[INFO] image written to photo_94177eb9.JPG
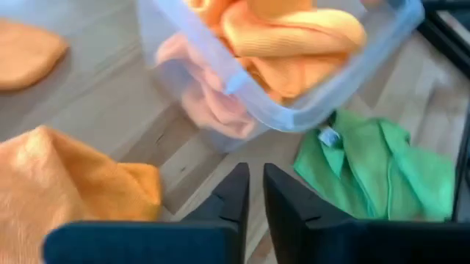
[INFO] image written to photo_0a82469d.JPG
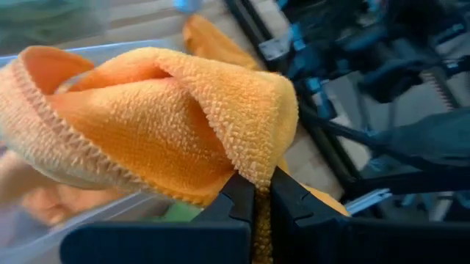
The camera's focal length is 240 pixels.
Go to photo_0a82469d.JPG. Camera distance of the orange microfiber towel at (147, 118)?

approx. 4.2 inches

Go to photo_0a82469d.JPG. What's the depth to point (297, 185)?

approx. 3.2 inches

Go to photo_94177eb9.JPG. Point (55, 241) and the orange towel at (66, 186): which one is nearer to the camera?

point (55, 241)

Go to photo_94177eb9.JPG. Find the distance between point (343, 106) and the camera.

approx. 14.2 inches

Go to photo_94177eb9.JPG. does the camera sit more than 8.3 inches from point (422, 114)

yes

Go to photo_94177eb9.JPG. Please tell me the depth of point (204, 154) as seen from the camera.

approx. 10.5 inches

